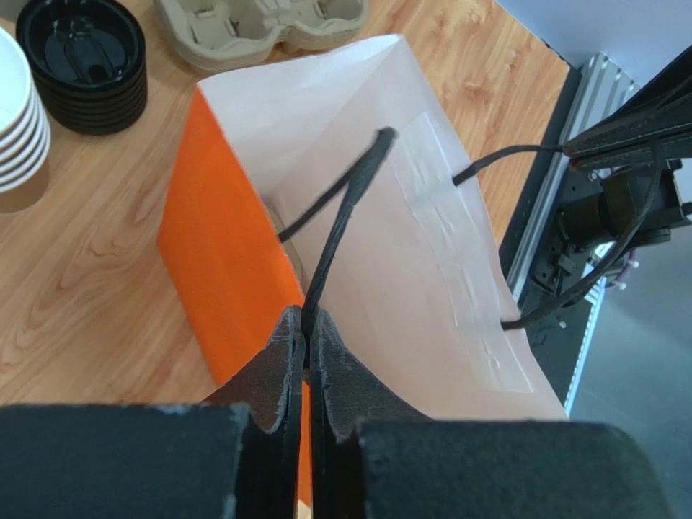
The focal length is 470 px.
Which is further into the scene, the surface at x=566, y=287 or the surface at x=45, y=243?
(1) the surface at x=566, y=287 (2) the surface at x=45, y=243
1
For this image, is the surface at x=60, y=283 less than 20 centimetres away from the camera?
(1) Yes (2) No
2
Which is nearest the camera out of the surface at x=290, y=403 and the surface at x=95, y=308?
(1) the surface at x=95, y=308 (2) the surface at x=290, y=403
2
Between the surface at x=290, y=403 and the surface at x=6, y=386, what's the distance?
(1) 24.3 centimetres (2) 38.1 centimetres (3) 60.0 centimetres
2
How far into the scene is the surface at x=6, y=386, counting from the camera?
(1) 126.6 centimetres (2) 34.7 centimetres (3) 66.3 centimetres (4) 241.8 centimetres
2
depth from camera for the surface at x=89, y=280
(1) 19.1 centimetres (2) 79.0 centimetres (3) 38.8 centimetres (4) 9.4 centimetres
3
